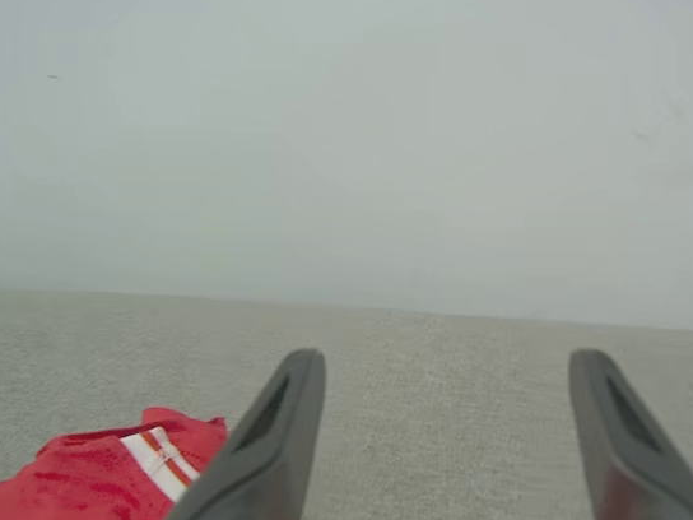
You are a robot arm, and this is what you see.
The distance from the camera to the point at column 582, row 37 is 534 millimetres.
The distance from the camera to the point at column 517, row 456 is 289 millimetres.
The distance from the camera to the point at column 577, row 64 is 543 millimetres.
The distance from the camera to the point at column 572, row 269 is 611 millimetres.
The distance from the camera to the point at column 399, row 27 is 585 millimetres.
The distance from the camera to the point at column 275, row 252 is 718 millimetres.
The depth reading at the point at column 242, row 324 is 472 millimetres.
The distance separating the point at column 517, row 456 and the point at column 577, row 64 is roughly 388 millimetres.
